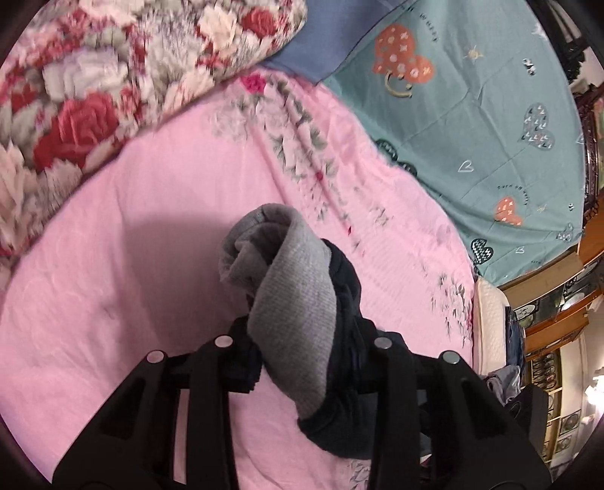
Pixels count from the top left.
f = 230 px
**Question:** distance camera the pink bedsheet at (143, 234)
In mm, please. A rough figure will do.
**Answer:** 162mm

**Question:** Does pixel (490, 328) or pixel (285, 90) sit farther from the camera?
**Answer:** pixel (490, 328)

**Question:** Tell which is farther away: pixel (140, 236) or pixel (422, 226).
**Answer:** pixel (422, 226)

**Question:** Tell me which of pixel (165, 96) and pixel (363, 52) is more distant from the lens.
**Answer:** pixel (363, 52)

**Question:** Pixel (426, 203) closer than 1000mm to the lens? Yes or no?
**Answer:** yes

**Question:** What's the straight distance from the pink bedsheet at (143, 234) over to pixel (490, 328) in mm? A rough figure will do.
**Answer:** 977mm

